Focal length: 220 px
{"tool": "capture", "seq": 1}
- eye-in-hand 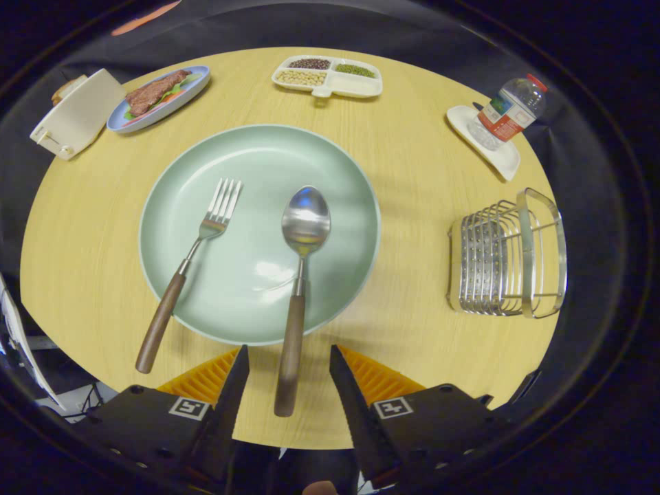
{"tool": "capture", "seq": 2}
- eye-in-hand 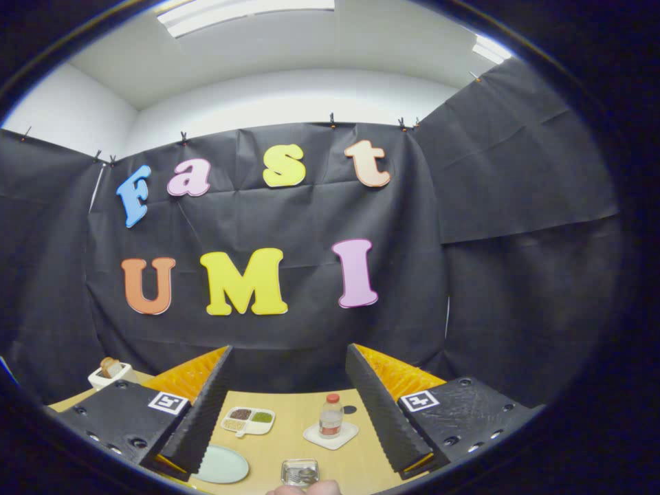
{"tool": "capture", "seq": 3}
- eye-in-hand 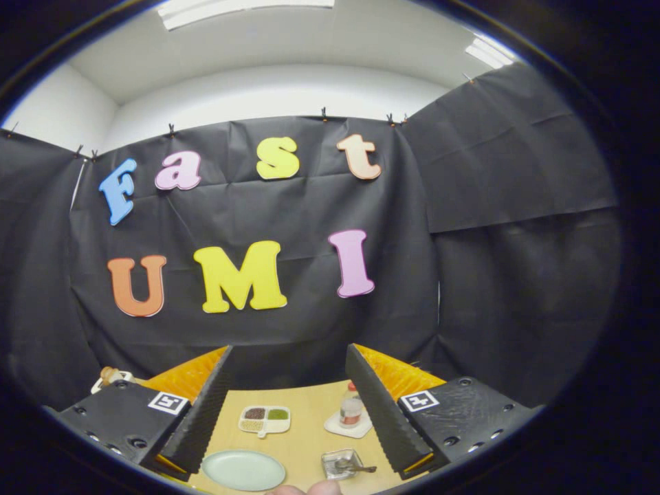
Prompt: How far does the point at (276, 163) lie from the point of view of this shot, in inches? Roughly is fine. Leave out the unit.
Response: 34

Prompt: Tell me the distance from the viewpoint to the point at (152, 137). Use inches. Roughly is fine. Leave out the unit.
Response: 28

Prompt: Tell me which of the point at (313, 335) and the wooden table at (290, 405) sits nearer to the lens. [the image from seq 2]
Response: wooden table at (290, 405)

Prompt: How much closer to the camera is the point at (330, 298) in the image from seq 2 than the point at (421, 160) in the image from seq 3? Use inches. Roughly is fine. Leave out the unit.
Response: 6

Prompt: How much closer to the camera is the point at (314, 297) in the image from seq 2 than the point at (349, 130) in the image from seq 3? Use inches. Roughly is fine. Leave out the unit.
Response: 6

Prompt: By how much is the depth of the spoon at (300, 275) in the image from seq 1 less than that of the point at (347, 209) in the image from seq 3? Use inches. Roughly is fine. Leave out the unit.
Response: 30

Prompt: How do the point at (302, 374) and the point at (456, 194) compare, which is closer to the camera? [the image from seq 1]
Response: point at (302, 374)

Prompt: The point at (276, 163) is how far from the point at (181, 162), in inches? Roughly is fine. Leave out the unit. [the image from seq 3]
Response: 17

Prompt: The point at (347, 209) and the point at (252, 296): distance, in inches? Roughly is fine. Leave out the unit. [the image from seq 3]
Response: 22

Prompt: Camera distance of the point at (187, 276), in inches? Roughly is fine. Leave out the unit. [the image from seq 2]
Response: 30

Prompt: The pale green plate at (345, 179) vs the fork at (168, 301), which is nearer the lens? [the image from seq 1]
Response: fork

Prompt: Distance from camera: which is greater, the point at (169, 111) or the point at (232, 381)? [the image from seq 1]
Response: point at (169, 111)

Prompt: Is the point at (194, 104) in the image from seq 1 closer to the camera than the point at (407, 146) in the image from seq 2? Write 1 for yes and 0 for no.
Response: 1

